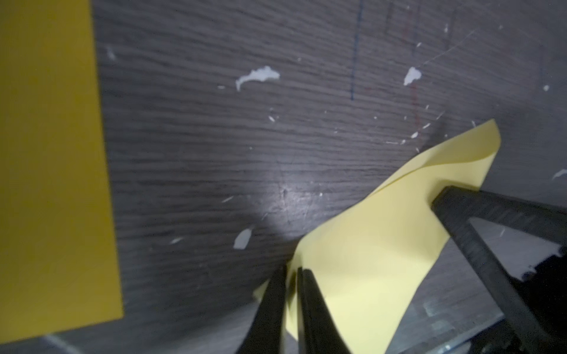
Should the end effector go left or right so it's aligned with the paper located at (371, 253)?
Options: right | left
right

How far is it, along the gripper's heading, from the fingertips to the paper located at (371, 253)?
14 mm

In the end effector frame, what up/down move lines me up with the paper located at (371, 253)?
Up by 2 mm

